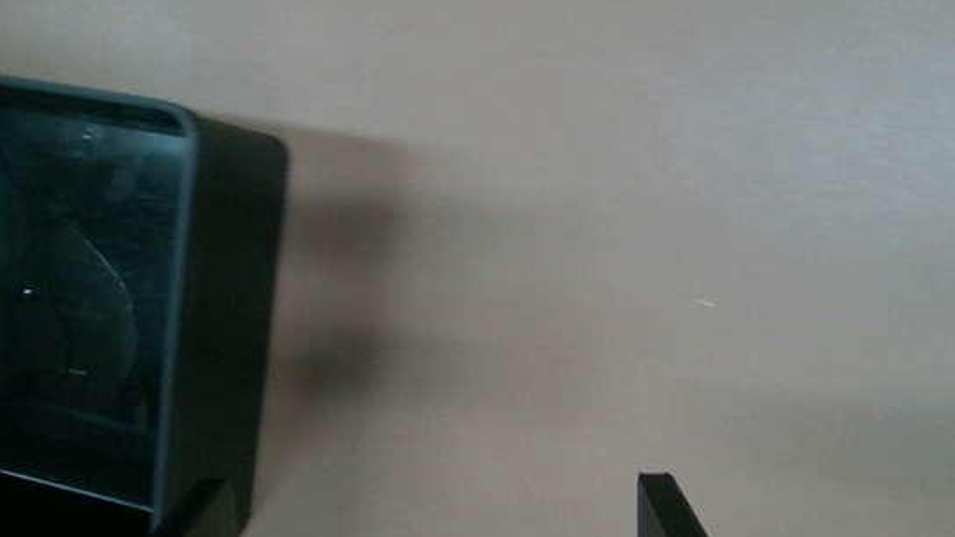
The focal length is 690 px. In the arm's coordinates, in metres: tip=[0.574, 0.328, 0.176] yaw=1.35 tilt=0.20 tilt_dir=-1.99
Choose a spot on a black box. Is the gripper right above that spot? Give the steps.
Black box: pixel (232, 325)
Where the gripper would land: (528, 333)
Error right in the image ~ -0.124 m
Error up in the image ~ 0.013 m
Image right, in the arm's axes = (cos(yaw), sin(yaw)) = (cos(1.35), sin(1.35)) = (0.219, 0.976)
Image up, in the arm's axes = (-sin(yaw), cos(yaw)) = (-0.976, 0.219)
Move = error right * image right + error up * image up = -0.124 * (0.219, 0.976) + 0.013 * (-0.976, 0.219) = (-0.040, -0.118) m
Goal = tip + move = (0.574, 0.328) + (-0.040, -0.118) = (0.534, 0.210) m
Distance to move = sqrt((-0.040)**2 + (-0.118)**2) = 0.125 m
Lined up (within 0.02 m)? 0.125 >= 0.02, so no
